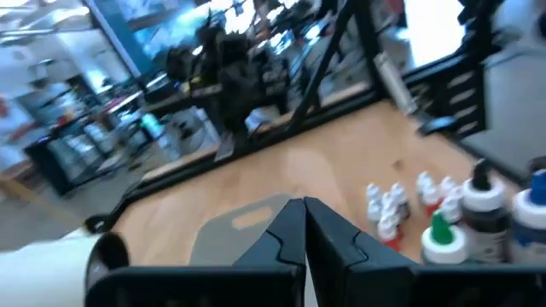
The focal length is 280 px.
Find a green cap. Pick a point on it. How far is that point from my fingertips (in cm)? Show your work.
Where the fingertips would meet: pixel (300, 204), depth ≈ 11.0 cm
Green cap: pixel (442, 234), depth ≈ 19.2 cm
Ahead = object depth - fingertip depth = 19.2 - 11.0 = 8.2 cm
Right of the fingertips ≈ 10.7 cm
Down from the fingertips ≈ 3.6 cm
Distance = √(ahead² + right² + down²) = √(8.2² + 10.7² + 3.6²) = 14.0 cm
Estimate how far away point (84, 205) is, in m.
3.534
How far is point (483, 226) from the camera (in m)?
0.225
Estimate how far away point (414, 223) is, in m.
0.337
